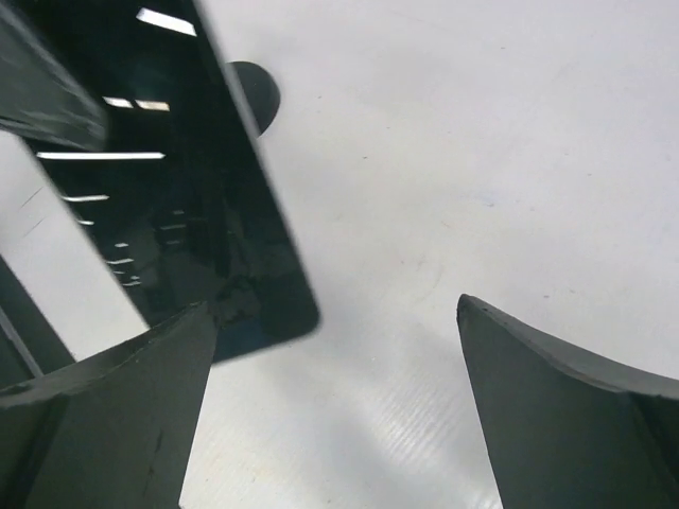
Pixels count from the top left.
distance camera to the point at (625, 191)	28.8cm
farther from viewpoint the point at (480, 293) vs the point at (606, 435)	The point at (480, 293)
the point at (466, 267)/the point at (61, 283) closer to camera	The point at (466, 267)
